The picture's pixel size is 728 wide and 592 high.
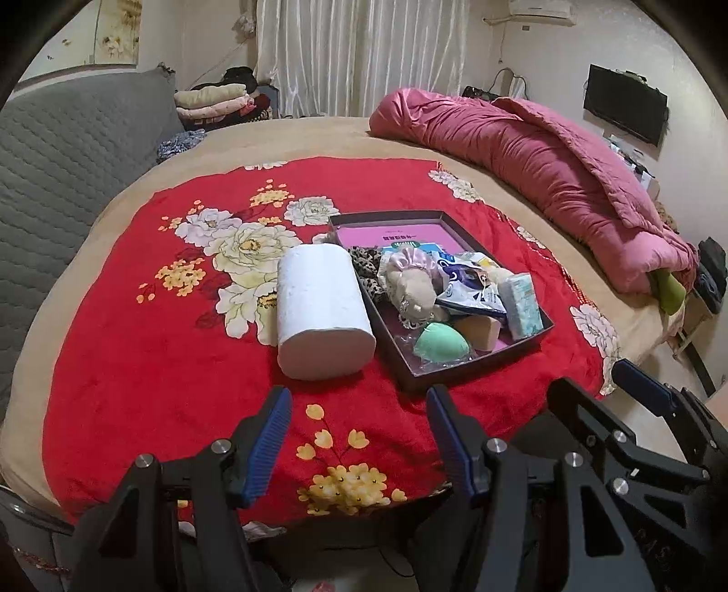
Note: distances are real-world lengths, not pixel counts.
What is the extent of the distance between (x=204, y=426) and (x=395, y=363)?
201 millimetres

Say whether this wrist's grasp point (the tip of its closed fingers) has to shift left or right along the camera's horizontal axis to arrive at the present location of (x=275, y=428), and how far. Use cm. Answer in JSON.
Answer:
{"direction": "left", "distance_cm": 3.3}

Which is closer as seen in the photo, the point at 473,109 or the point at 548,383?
the point at 548,383

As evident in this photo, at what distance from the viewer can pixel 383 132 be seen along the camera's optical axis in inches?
41.71

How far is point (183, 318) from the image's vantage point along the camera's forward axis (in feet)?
1.035

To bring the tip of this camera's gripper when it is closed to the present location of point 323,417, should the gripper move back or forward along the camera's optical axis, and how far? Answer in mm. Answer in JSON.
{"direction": "forward", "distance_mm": 116}

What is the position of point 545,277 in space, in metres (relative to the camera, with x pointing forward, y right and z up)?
(0.429, 0.337, 0.075)

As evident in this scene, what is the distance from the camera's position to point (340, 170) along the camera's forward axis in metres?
0.664

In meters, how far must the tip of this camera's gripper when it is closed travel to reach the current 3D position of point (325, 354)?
0.125

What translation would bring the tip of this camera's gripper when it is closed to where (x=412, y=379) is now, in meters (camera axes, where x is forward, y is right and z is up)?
(0.120, 0.047, -0.021)

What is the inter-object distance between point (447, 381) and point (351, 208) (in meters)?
0.410

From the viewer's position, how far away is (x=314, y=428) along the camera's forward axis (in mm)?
238

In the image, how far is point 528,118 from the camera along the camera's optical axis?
2.069ft

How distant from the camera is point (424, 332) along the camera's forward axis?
27.3 centimetres

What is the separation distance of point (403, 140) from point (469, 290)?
3.588 feet

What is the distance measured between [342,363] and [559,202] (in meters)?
0.733

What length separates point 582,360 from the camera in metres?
0.314

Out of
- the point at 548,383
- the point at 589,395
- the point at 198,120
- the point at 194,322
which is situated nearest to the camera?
the point at 589,395

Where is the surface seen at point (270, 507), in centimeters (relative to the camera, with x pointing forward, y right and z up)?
(20.4, -8.3, -17.3)

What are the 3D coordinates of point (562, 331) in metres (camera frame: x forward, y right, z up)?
(0.345, 0.305, -0.019)

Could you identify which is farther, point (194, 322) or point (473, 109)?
point (473, 109)

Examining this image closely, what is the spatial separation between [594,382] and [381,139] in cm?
120.8

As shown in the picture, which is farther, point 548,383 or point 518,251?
point 518,251

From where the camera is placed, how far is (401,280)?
291 millimetres

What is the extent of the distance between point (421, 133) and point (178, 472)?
1.250m

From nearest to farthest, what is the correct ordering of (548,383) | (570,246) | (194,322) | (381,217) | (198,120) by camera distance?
(548,383), (194,322), (381,217), (570,246), (198,120)

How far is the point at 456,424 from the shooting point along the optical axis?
0.090 m
